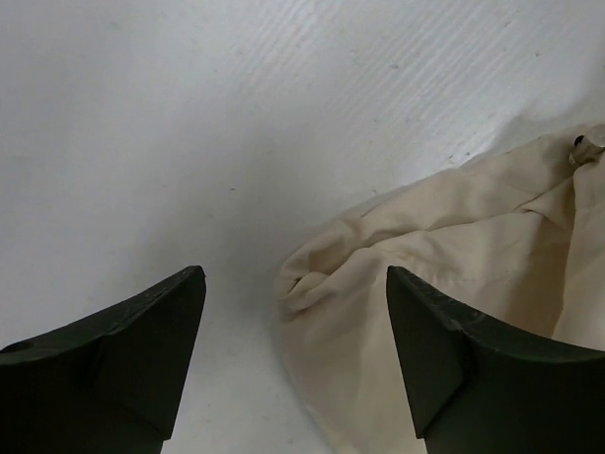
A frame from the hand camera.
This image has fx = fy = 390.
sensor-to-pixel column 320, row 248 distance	17.0cm.
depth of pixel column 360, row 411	18.6cm.
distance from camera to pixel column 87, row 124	15.8cm.
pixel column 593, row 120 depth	15.8cm.
